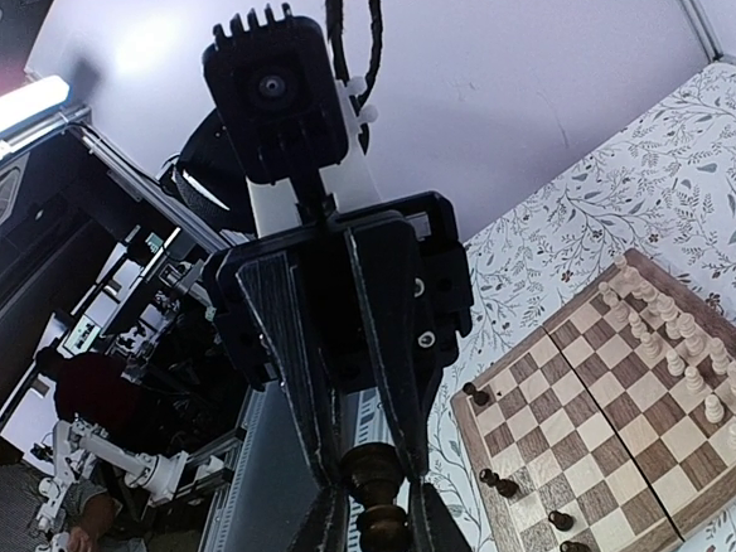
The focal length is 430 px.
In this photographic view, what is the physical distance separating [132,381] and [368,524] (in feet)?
11.014

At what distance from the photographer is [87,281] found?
3787 mm

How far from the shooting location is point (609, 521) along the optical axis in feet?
0.869

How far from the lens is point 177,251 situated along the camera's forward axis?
38.33 inches

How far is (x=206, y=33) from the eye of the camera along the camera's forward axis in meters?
0.630

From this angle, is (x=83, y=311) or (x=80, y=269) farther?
(x=80, y=269)

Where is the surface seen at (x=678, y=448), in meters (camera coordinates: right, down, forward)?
(0.246, 0.135, 0.259)

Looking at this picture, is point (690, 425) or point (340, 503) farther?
point (690, 425)

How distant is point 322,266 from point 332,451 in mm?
69

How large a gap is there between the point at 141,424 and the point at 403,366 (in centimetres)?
321.0

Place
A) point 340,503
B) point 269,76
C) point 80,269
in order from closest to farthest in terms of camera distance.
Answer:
point 340,503 → point 269,76 → point 80,269

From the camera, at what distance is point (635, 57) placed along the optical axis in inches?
23.38

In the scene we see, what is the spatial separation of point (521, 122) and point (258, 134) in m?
0.690

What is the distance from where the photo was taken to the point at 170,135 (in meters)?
0.746

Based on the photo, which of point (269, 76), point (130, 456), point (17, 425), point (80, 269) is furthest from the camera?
point (80, 269)

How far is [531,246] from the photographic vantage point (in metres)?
0.618

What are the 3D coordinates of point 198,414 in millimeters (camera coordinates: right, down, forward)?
(-1413, 1145, 3267)

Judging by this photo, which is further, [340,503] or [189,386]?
[189,386]

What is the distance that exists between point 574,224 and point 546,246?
0.053m

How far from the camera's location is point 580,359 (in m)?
0.395

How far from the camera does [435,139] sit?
73.3cm

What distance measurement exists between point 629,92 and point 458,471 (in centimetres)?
69.6

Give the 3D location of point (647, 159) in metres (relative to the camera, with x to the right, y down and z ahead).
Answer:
(0.410, -0.173, 0.525)
